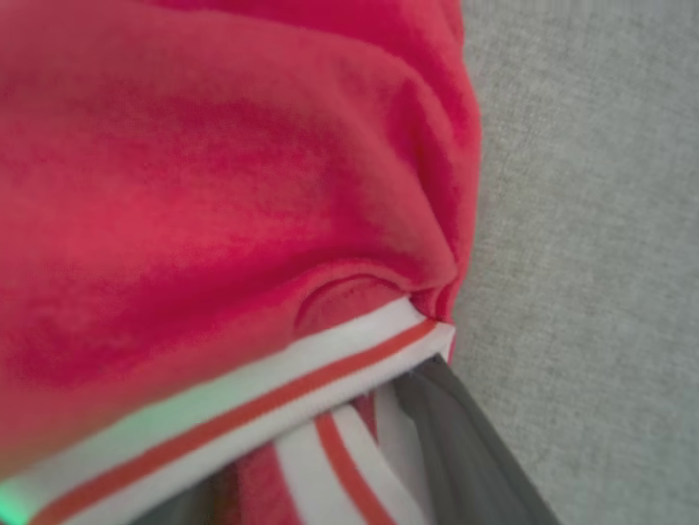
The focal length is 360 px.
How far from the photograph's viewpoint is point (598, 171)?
0.087 m

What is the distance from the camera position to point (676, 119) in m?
0.090

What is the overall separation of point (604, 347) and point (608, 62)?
69 millimetres

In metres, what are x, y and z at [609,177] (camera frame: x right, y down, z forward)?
(0.062, -0.020, 0.087)

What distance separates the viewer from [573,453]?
87 millimetres

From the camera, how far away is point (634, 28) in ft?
0.293

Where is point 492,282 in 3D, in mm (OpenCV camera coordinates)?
(33, 5, 85)

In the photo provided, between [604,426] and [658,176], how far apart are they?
6.2cm

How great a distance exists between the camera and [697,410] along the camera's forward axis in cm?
9.1

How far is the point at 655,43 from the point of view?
90 millimetres

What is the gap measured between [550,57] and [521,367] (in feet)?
0.241

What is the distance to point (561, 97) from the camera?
0.086 metres

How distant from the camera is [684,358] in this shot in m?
0.090

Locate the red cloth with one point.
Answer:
(156, 181)
